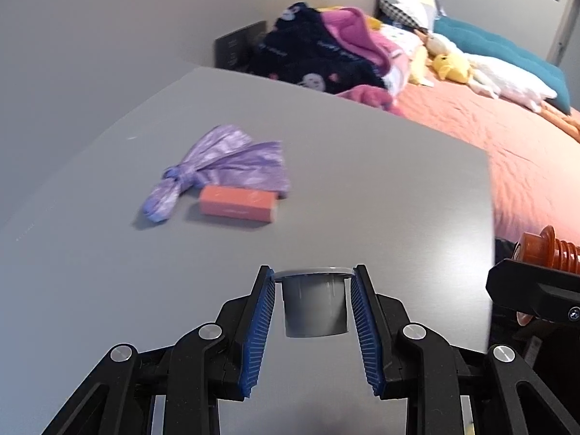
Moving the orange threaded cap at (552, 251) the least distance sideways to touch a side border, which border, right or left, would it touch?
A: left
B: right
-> B
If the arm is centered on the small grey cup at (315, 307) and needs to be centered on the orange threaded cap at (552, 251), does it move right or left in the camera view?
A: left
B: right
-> B
